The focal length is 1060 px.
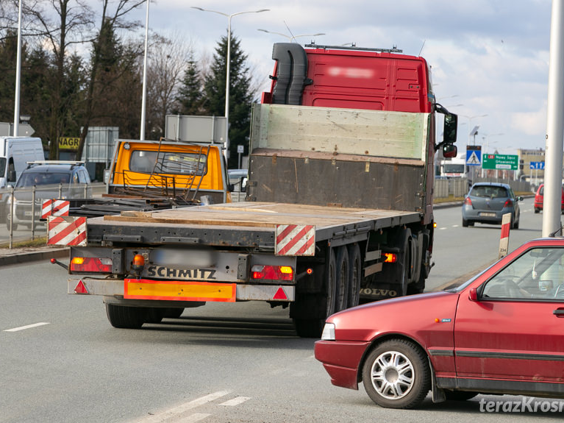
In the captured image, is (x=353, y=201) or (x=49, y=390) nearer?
(x=49, y=390)

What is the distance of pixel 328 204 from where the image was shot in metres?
14.8

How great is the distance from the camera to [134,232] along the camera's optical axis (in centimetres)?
1026

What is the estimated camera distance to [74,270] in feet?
34.7

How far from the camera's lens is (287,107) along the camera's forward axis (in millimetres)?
15328

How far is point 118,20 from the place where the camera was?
186 feet

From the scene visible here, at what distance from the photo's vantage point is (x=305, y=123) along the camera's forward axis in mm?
15318

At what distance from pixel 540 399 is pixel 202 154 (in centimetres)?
1131

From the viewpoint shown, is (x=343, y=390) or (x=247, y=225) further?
(x=247, y=225)

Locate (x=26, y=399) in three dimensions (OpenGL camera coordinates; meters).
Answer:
(-1.84, -1.35, -7.63)

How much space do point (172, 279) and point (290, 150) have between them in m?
5.28

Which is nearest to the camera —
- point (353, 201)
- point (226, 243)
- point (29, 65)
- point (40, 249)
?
point (226, 243)

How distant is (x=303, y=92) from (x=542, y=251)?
8866 millimetres

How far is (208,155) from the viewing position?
1865 centimetres

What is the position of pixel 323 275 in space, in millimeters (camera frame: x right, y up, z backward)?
(412, -640, -10622)

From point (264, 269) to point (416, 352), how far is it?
116 inches

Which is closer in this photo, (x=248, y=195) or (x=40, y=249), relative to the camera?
(x=248, y=195)

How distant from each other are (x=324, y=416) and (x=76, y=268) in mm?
4159

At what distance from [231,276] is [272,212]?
229 centimetres

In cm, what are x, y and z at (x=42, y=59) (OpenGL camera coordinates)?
(-1320, 838, -5856)

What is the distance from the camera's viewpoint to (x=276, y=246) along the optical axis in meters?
9.95

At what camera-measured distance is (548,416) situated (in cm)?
748

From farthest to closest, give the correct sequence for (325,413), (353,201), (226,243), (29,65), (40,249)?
1. (29,65)
2. (40,249)
3. (353,201)
4. (226,243)
5. (325,413)
